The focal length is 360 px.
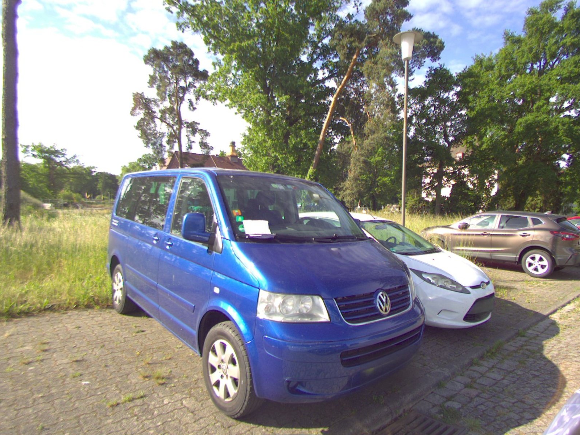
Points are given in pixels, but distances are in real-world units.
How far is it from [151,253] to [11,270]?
141 inches

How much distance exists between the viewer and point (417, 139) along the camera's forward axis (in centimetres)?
3765

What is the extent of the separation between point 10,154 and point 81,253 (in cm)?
818

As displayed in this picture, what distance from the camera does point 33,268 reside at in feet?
21.9

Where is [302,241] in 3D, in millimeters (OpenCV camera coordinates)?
(106, 187, 2978)

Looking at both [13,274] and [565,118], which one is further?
[565,118]

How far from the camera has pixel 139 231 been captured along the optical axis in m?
4.31

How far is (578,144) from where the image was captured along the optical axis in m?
41.9

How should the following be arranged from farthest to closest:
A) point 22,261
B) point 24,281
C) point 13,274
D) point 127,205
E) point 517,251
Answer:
point 517,251 → point 22,261 → point 24,281 → point 13,274 → point 127,205

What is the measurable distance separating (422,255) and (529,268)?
19.5ft

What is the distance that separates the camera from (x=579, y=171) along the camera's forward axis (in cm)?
3913

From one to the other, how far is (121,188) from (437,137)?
3586 centimetres

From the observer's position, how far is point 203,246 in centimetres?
310

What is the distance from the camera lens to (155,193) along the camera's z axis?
4.23 meters

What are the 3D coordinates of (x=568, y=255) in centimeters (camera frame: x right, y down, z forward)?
(660, 86, 839)

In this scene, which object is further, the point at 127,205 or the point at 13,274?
the point at 13,274

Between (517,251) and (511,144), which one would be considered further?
(511,144)

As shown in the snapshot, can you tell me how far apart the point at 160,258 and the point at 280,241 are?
158cm

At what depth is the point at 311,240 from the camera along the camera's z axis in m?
2.90

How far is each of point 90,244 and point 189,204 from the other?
3.79 meters

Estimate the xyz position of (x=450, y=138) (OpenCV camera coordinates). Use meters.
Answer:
(18.16, -8.65, 40.34)

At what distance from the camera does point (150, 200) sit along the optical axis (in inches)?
170

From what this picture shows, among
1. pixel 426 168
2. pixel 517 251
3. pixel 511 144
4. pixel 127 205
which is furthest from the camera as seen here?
pixel 511 144
